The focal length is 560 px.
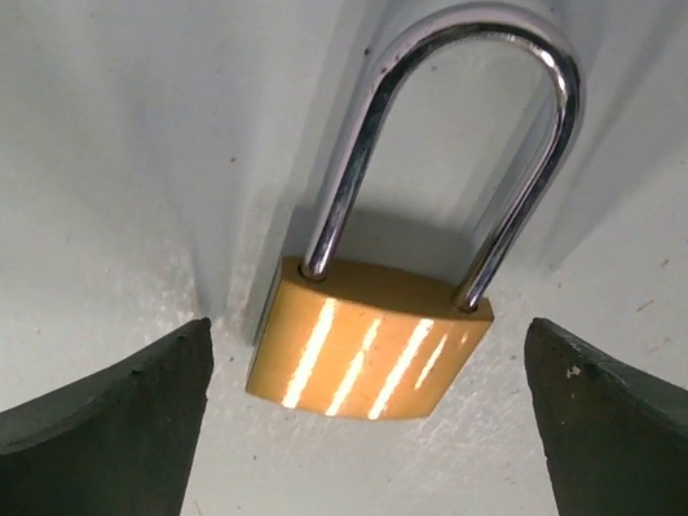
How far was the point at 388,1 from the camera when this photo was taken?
0.10 m

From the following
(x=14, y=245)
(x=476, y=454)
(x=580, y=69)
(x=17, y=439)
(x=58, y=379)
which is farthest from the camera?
(x=476, y=454)

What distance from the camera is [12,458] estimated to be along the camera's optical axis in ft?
0.23

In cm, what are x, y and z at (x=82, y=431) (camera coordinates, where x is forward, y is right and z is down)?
(8.4, -3.9, 2.6)

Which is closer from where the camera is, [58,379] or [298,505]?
[58,379]

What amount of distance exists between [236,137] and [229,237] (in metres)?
0.03

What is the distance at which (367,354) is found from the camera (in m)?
0.14

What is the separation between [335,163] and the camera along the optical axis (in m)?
0.12

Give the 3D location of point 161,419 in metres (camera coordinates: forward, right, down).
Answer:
(0.114, -0.037, 0.033)

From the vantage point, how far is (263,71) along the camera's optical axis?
0.361 feet

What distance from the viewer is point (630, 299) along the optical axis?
0.524 ft

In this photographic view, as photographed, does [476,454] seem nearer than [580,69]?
No

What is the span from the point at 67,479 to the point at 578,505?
9.2cm

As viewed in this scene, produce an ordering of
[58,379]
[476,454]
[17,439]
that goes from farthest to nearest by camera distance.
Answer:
[476,454] > [58,379] > [17,439]

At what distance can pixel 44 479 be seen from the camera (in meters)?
0.07

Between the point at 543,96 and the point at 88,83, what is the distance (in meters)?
0.09

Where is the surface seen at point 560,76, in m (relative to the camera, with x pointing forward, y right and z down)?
(0.110, 0.044, -0.036)

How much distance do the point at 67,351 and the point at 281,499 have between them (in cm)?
11.1

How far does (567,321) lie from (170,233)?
11.5cm

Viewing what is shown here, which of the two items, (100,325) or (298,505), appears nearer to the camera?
(100,325)

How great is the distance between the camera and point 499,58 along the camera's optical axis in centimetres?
11.0

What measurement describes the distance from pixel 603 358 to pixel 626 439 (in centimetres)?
2.5

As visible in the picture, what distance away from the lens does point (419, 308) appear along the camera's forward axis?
137 mm
